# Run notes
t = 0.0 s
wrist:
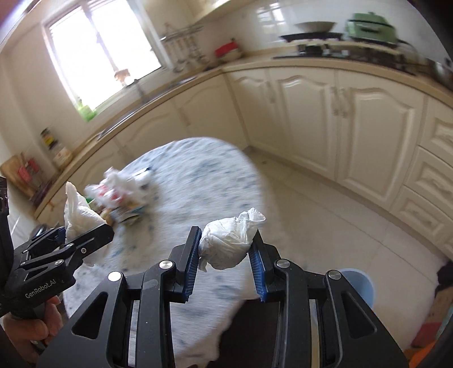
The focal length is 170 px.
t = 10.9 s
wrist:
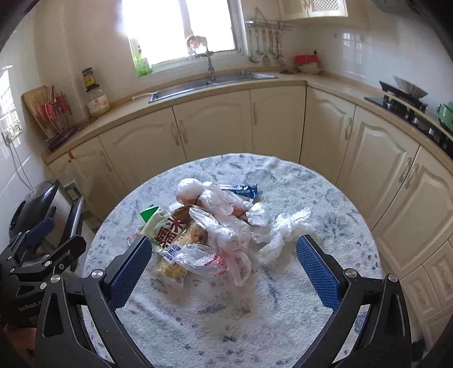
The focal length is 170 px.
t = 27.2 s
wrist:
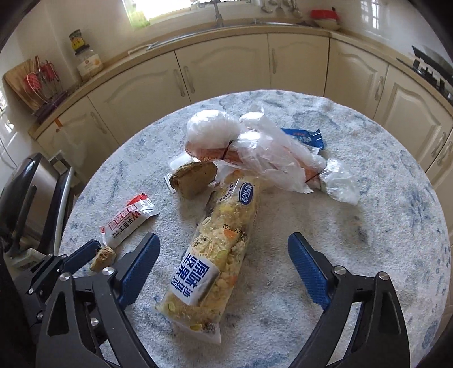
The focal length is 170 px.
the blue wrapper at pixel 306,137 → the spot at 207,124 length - 0.11 metres.
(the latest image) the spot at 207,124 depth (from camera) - 0.13 metres.
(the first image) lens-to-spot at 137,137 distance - 0.90 metres.
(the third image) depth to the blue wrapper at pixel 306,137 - 0.16 metres.
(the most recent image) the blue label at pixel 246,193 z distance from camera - 0.13 metres.
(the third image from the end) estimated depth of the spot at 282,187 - 1.07 metres.
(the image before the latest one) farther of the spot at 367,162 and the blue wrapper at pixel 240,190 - The spot at 367,162.
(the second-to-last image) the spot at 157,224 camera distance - 0.25 metres.
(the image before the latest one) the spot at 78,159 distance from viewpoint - 0.70 metres.
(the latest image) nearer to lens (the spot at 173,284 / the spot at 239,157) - The spot at 173,284.
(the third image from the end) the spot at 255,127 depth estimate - 1.16 metres.
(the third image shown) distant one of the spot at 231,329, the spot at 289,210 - The spot at 289,210.
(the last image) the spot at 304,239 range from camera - 0.09 metres.
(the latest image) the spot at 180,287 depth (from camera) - 0.09 metres.
